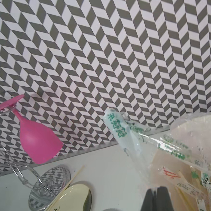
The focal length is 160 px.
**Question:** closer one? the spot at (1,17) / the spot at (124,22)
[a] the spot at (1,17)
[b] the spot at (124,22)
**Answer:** [b]

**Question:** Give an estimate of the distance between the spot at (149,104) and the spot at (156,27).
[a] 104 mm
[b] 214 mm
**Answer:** [b]

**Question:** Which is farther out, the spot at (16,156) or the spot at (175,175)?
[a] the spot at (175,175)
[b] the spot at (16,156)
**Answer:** [b]

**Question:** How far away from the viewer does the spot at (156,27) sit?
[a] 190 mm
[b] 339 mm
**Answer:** [b]

